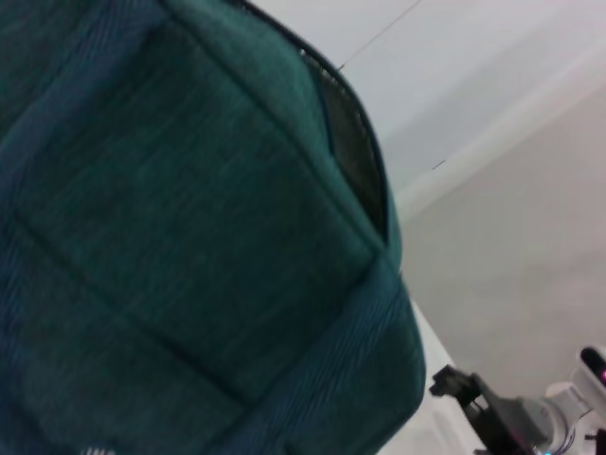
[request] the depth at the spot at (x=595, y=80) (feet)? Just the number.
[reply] 4.5
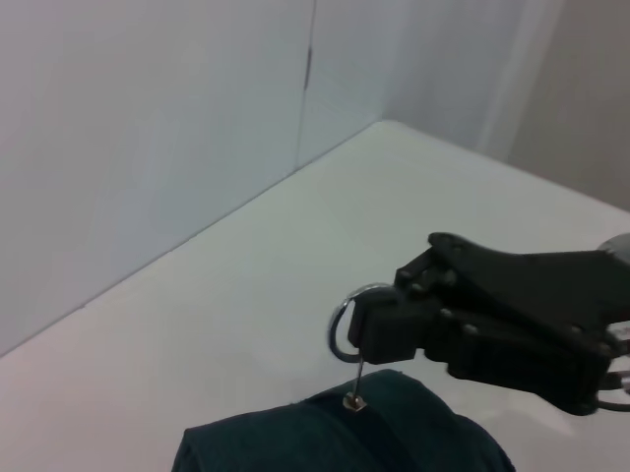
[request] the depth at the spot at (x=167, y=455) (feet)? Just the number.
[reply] 1.3
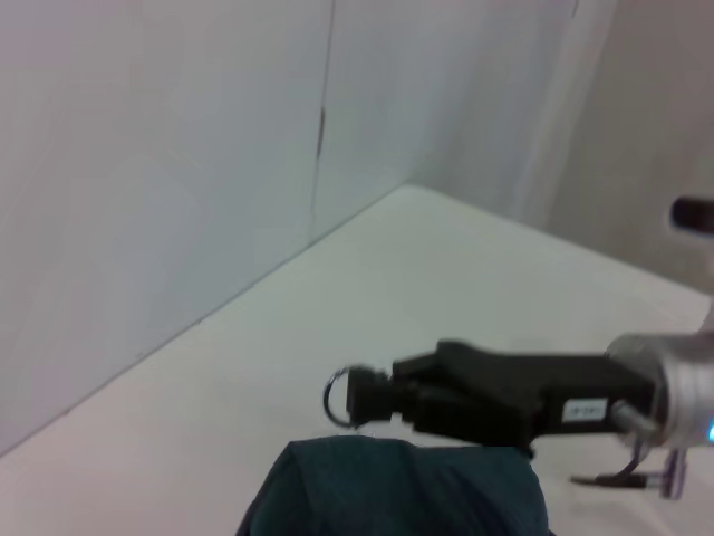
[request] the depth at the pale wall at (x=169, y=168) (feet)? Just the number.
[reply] 1.5
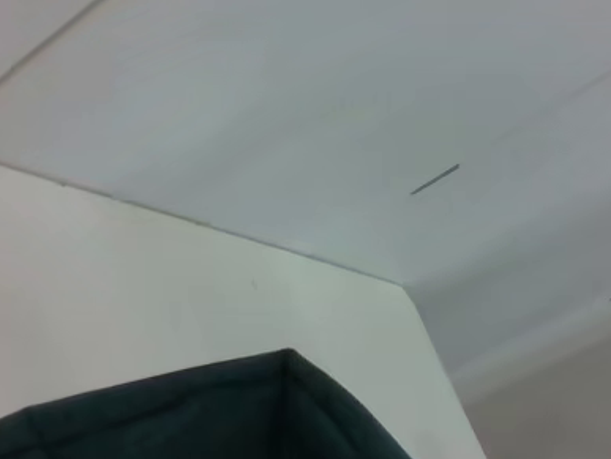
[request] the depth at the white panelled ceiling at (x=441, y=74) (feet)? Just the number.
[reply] 1.9
